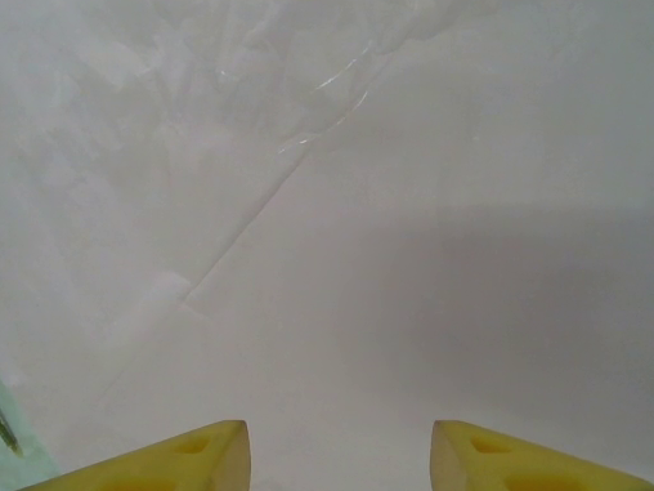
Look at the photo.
the spot at pixel (62,425) z distance from camera	24.9 centimetres
distance between the spot at pixel (462,264) and the spot at pixel (186,117)	10.6 centimetres
distance from camera to the spot at pixel (455,230)	14.9 centimetres
point-to-point distance the spot at pixel (62,425)–the spot at pixel (305,357)	14.9 centimetres
